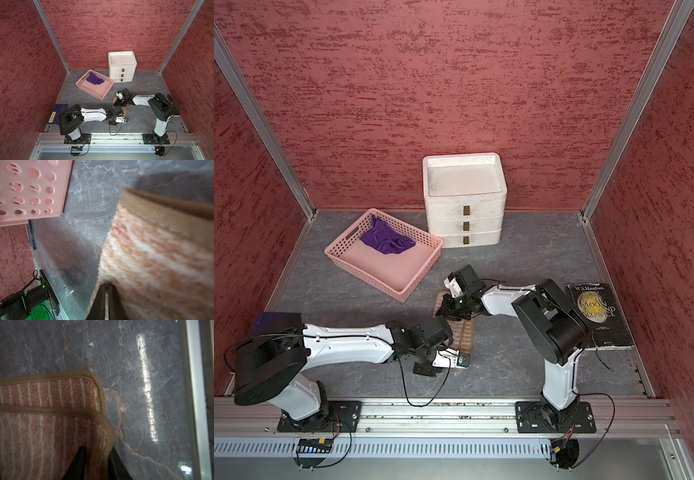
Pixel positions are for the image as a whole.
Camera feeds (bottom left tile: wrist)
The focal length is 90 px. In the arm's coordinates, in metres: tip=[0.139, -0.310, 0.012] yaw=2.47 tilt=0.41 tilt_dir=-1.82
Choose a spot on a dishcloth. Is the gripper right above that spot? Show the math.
Dishcloth: pixel (38, 430)
Where the gripper would land: (96, 449)
Offset right in the picture ≈ -0.066 m
Offset up in the picture ≈ 0.017 m
Picture right, in the arm's axes = (cos(yaw), sin(yaw)) = (cos(2.47), sin(2.47)) = (-0.783, 0.622)
Picture up, in the arm's axes = (-sin(yaw), cos(yaw)) = (-0.622, -0.783)
Move = offset right × picture right + offset up × picture up = -0.066 × (-0.783, 0.622) + 0.017 × (-0.622, -0.783) = (0.041, -0.054) m
Goal = tip + move = (0.139, -0.310) + (0.041, -0.054) = (0.180, -0.364) m
Length of the move = √(0.041² + (-0.054)²) = 0.068 m
Lined up (within 0.02 m)? 0.068 ≥ 0.02, so no
